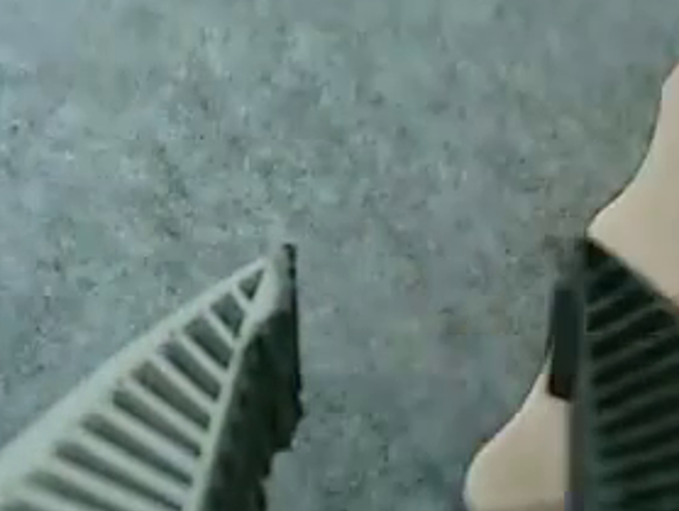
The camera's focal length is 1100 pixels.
Q: In this picture, how far from the camera is pixel 643,453?
A: 9.7 centimeters
Q: Is the distance from the camera to pixel 101,157 smaller than the distance from the camera to pixel 411,67? Answer yes or no.
A: yes
Q: Is pixel 663,106 set back farther from the camera than pixel 360,235? Answer yes or no.
A: yes
Q: How far away does pixel 538,15 sit from the point where this was shot?
A: 27.1 centimeters
